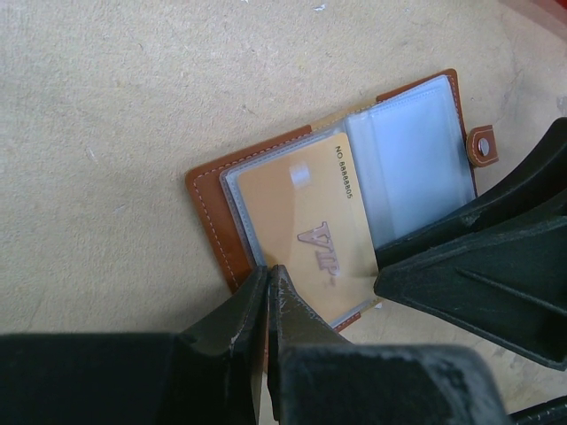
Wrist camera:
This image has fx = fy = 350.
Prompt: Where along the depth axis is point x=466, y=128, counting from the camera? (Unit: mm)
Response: Approximately 213mm.

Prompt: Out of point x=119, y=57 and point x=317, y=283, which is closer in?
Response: Point x=119, y=57.

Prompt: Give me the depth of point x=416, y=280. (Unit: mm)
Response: Approximately 155mm.

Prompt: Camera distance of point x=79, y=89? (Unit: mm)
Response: Approximately 116mm.

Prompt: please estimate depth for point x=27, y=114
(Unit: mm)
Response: Approximately 110mm.

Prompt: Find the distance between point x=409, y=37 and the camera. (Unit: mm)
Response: Approximately 183mm.

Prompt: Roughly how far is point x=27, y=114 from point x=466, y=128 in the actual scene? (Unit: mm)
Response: Approximately 222mm.

